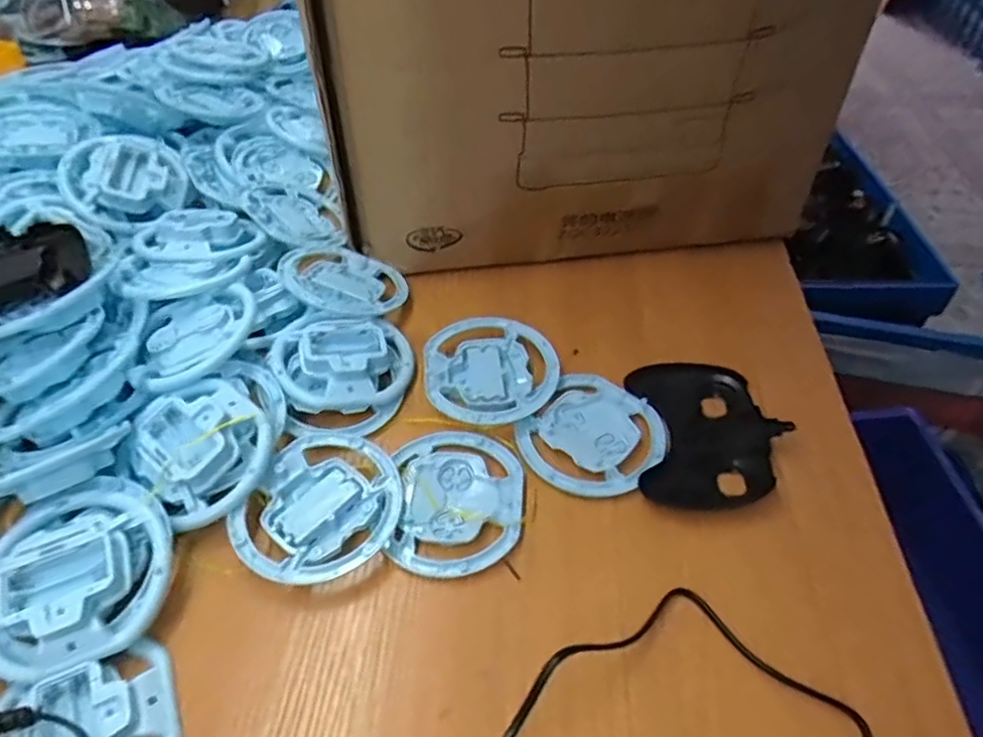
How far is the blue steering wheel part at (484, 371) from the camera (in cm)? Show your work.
Endpoints: (424, 371), (561, 371)
True size ≈ 10.5 cm
Size in the image = 561 − 424 = 137 px
Focal length ≈ 640 px
Distance from the camera = focal length × true size ÷ size in the image = 640 × 10.5 ÷ 137 = 49.1 cm
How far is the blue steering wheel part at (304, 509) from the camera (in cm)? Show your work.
Endpoints: (227, 516), (400, 516)
True size ≈ 11.1 cm
Size in the image = 400 − 227 = 173 px
Distance from the camera = focal length × true size ÷ size in the image = 640 × 11.1 ÷ 173 = 41.1 cm
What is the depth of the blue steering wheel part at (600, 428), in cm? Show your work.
Endpoints: (549, 402), (637, 488)
True size ≈ 8.9 cm
Size in the image = √((637 − 549)² + (488 − 402)²) = 123 px
Distance from the camera = focal length × true size ÷ size in the image = 640 × 8.9 ÷ 123 = 46.3 cm
